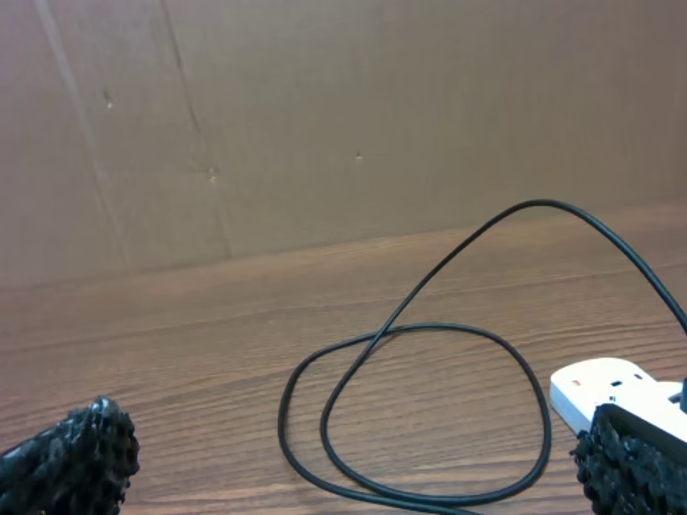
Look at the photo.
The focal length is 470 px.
**Question:** Is the surface at (x=412, y=115) nearer the camera than the surface at (x=76, y=392), or is it the reverse?
A: the surface at (x=76, y=392) B: the surface at (x=412, y=115)
**Answer:** A

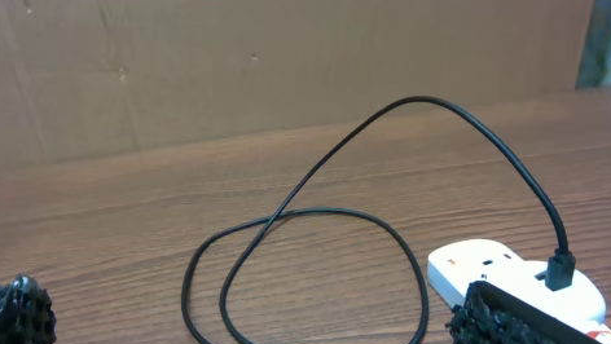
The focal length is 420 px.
**Question:** Is the surface at (x=357, y=318) nearer the camera than the surface at (x=176, y=96), or is it the reverse?
A: the surface at (x=357, y=318) B: the surface at (x=176, y=96)
**Answer:** A

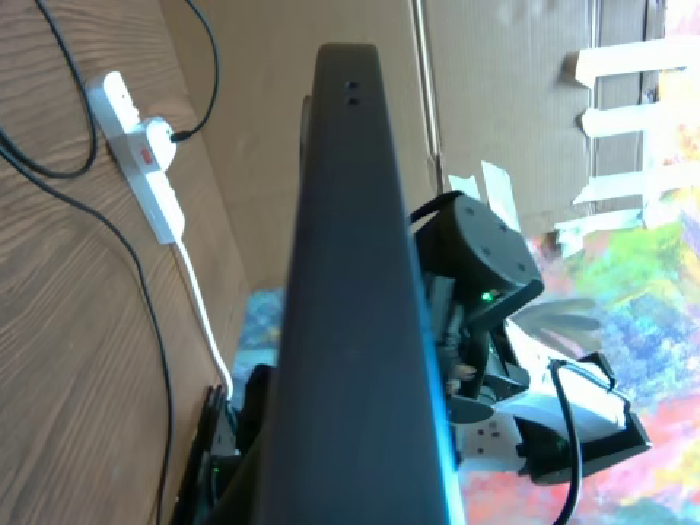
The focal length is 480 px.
**Question:** Is the surface at (x=675, y=282) nearer the camera than the surface at (x=32, y=66), or is it the reverse?
A: the surface at (x=675, y=282) B: the surface at (x=32, y=66)
**Answer:** B

